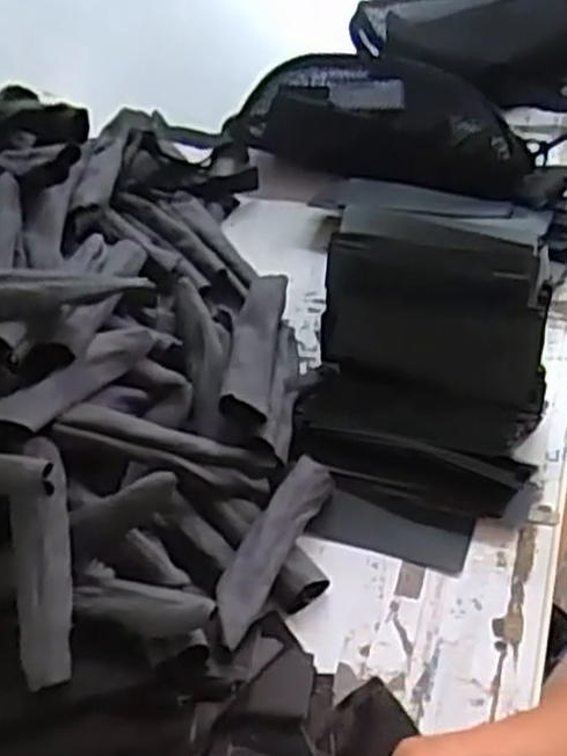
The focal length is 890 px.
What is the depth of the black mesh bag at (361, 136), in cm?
82.7
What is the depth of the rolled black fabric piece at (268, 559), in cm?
57.9
